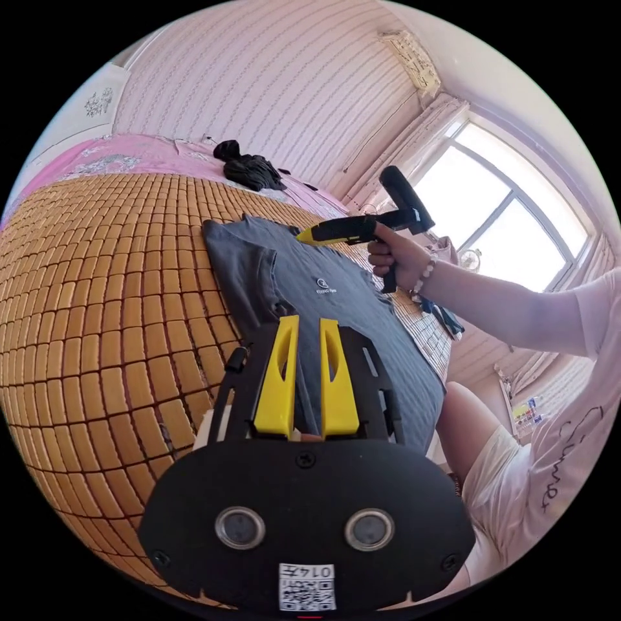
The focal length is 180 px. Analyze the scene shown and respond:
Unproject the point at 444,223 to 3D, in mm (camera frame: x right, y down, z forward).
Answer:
(1399, -984, 1482)

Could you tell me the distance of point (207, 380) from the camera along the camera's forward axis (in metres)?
0.13

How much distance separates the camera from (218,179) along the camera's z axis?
43.2 centimetres

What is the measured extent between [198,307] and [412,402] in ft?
1.13

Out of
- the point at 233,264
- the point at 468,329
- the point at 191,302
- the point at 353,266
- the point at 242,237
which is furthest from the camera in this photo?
the point at 468,329

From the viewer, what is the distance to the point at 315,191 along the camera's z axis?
1.19m

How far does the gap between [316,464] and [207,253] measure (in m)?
0.26

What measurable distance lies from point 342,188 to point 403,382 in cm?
216.5

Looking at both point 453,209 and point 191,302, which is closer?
point 191,302

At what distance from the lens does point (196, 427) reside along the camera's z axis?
101 millimetres

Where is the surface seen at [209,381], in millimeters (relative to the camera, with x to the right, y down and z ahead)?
(-85, 53, 128)

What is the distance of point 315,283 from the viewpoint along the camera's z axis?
32.4cm

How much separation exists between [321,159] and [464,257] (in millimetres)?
1667

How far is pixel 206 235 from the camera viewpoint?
9.05 inches

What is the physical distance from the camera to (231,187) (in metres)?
0.43

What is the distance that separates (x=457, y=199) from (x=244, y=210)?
2.20m

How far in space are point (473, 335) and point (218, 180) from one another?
2.10m

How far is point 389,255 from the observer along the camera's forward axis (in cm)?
23.2

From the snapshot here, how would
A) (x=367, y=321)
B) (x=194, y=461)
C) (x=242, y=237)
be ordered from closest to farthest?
1. (x=194, y=461)
2. (x=242, y=237)
3. (x=367, y=321)

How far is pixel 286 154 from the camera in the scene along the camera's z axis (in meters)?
1.19

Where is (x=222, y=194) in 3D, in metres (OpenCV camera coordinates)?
(-0.228, -0.307, 0.365)

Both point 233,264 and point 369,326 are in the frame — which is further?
point 369,326

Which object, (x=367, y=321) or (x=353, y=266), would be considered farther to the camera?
(x=353, y=266)
